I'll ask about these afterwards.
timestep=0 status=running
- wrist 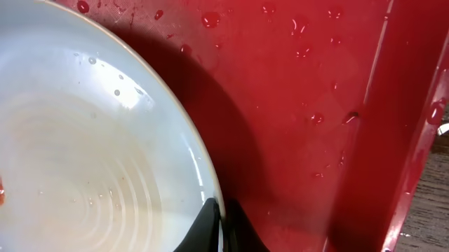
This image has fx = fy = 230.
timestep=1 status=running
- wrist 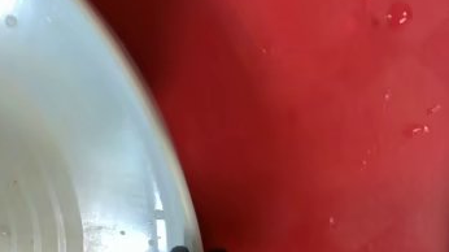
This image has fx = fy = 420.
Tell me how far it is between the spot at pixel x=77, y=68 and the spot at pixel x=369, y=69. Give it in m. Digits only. 0.059
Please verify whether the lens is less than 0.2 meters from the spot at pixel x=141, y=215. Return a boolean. true
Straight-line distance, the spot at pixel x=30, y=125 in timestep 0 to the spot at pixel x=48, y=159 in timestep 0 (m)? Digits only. 0.017
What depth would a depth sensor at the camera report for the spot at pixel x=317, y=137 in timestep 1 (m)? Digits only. 0.089
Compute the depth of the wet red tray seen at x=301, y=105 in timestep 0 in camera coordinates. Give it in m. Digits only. 0.087
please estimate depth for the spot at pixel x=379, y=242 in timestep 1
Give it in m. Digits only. 0.094
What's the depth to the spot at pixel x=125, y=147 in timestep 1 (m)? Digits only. 0.089
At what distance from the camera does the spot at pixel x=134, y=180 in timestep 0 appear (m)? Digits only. 0.100
